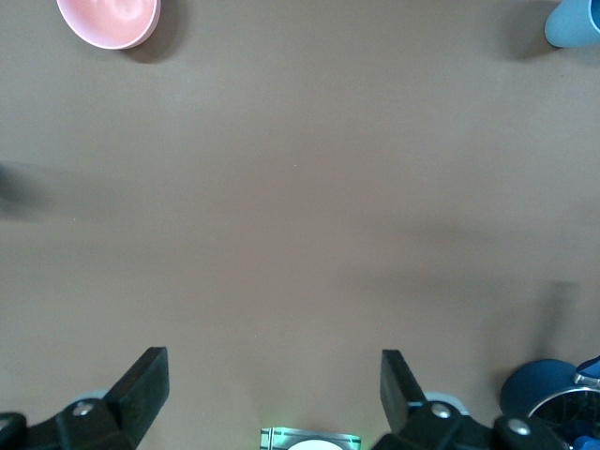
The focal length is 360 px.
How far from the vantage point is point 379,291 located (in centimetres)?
62.1

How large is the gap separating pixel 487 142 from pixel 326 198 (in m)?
0.260

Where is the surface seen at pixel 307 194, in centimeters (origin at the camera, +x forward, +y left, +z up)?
(58.2, -0.9, 5.1)

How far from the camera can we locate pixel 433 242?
59.4cm

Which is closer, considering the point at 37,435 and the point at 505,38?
the point at 37,435

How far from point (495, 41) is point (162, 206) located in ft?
1.849

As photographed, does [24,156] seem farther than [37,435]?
Yes

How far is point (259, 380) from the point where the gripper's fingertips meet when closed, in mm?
567

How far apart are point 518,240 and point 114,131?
67.2 centimetres

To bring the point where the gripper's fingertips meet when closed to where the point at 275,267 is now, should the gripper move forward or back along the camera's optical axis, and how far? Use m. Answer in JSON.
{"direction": "forward", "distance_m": 0.453}

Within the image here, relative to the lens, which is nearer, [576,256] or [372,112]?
[372,112]

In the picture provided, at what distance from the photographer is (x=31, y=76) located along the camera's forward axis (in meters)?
0.553

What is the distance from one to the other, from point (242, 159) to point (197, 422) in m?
0.523

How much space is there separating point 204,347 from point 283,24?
554 mm

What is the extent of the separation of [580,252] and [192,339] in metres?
0.681

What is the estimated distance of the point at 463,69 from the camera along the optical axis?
1.722 ft

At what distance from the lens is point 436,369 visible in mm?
656

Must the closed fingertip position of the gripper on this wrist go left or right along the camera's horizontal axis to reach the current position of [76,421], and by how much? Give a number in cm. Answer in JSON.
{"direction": "left", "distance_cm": 5.2}

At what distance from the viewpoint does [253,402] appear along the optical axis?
692 mm

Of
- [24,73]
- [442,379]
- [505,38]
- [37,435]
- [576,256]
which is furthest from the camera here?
[442,379]

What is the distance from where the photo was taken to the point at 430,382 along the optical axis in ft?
2.176

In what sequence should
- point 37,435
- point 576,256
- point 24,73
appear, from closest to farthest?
point 37,435
point 24,73
point 576,256

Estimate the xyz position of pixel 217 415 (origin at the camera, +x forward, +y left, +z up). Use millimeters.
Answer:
(704, 167, -370)

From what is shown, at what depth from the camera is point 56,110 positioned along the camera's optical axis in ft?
1.852

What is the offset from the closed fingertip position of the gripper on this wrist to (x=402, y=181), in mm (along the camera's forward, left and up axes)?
(407, -168, 131)

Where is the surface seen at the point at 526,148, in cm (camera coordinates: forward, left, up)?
(54.9, -34.2, 11.9)

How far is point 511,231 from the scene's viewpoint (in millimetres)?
584
